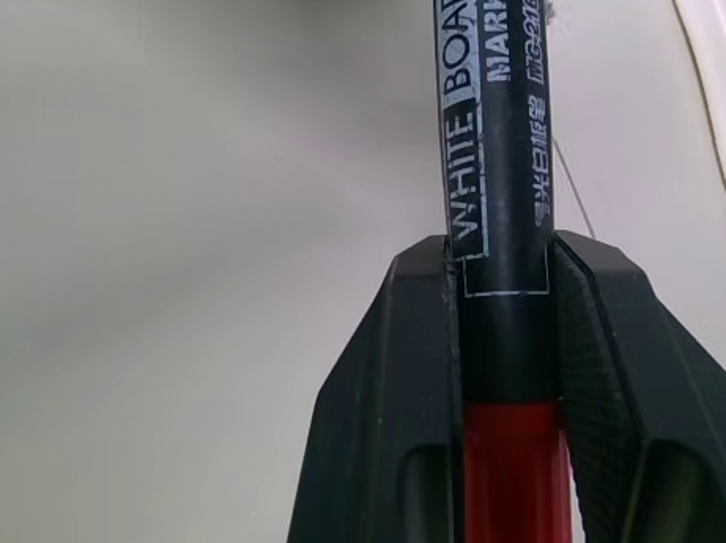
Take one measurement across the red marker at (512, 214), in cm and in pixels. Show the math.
Actual span ~ 1.5 cm
Opposite edges: (449, 218), (552, 213)
Apparent span = sqrt((552 - 449)**2 + (218 - 213)**2) = 103 px
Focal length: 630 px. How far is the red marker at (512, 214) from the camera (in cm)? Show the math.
Depth = focal length * actual span / apparent span = 630 * 1.5 / 103 = 9.2 cm
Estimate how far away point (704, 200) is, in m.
0.30
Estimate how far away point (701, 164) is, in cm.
31.1
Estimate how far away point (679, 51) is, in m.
0.33
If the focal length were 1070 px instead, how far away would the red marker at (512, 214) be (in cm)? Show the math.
Depth = focal length * actual span / apparent span = 1070 * 1.5 / 103 = 15.6 cm
